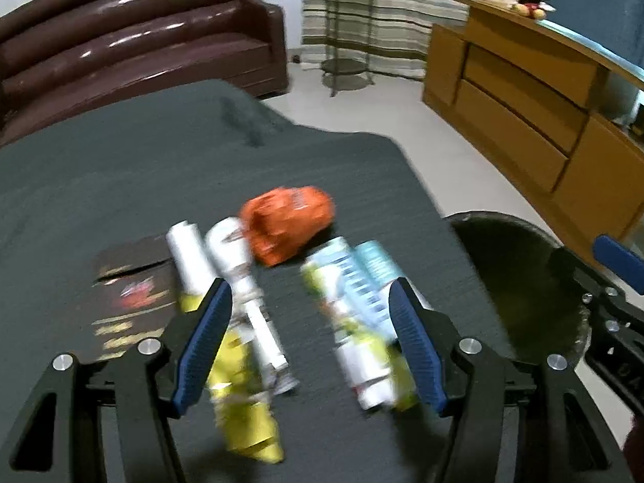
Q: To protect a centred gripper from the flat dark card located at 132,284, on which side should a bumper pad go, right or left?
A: left
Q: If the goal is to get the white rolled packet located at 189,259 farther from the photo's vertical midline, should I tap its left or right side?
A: right
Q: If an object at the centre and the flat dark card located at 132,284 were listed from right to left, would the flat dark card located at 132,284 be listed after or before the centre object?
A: after
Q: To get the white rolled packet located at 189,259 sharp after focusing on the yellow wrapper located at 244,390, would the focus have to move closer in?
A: no
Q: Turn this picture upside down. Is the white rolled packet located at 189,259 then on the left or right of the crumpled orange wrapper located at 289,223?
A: right
